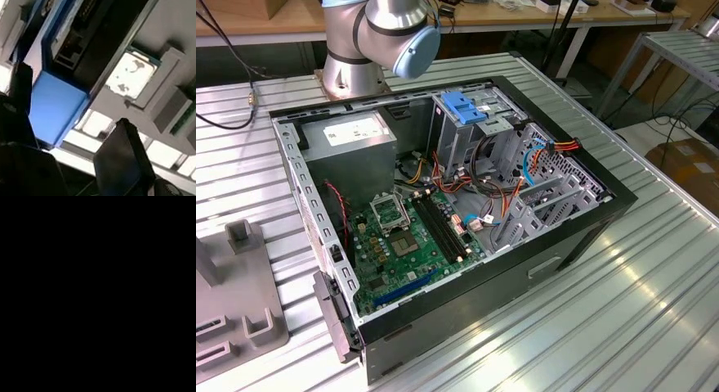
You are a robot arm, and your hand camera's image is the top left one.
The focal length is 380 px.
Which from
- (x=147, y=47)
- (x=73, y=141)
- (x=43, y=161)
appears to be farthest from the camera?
(x=73, y=141)

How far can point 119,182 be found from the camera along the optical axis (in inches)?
5.31

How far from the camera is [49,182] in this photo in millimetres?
86

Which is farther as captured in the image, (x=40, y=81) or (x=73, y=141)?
(x=73, y=141)

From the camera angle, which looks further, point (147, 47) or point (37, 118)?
point (147, 47)

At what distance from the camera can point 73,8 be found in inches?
5.71

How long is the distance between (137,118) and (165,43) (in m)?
0.07

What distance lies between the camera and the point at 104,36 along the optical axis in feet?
0.47

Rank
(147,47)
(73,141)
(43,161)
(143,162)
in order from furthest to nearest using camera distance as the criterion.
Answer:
(73,141)
(147,47)
(143,162)
(43,161)

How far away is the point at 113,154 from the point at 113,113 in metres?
0.18

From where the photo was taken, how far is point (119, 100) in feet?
1.04

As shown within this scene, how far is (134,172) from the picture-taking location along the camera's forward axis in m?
0.13

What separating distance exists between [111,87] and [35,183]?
22.1 cm

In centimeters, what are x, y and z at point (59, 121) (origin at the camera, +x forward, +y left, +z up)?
(14.9, 1.5, -0.9)

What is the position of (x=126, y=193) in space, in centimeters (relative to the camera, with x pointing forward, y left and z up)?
(12.6, -0.9, -3.2)

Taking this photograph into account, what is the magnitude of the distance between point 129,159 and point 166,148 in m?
0.23

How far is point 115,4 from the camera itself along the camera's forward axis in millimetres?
139

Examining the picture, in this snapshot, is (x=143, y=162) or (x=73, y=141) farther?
(x=73, y=141)

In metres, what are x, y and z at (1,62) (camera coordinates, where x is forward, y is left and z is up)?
(0.292, 0.075, 0.028)

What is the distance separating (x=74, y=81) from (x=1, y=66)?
169 millimetres

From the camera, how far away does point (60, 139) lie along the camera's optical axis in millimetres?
152

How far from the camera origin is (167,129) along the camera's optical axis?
1.024ft
